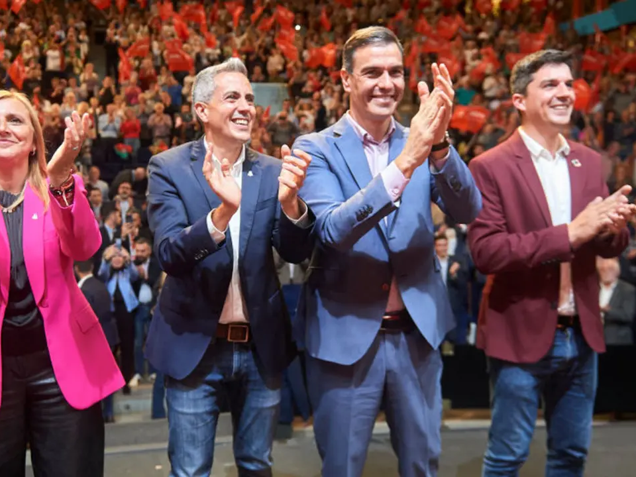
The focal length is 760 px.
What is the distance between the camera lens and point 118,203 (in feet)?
23.4

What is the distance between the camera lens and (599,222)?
239 centimetres

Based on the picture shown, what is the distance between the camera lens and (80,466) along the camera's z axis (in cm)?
205

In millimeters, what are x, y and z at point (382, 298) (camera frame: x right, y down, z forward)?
(184, 172, 2179)

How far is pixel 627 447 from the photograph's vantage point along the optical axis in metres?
3.99

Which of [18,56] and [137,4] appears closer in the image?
[18,56]

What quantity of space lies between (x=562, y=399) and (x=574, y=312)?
30 centimetres

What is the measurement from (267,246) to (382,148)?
453 millimetres

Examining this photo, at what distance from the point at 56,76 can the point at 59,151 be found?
334 inches

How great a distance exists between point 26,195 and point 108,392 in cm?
59

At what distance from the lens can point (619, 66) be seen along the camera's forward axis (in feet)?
37.7

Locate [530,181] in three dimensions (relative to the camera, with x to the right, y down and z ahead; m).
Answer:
(0.72, -0.19, 2.60)

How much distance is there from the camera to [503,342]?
259 cm

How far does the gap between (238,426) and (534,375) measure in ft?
3.35

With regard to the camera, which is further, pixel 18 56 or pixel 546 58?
pixel 18 56

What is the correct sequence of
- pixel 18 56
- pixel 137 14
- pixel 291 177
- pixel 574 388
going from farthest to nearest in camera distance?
pixel 137 14 > pixel 18 56 > pixel 574 388 > pixel 291 177

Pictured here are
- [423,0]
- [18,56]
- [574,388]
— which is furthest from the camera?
[423,0]

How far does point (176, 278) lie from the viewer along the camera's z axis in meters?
2.26

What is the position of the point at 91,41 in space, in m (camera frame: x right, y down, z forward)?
(-3.39, -2.94, 11.23)

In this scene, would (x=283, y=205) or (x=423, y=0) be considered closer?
(x=283, y=205)

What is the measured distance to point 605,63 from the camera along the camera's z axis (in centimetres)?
1147

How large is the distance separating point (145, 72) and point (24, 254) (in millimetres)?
8548

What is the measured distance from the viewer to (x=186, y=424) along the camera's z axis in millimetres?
2202
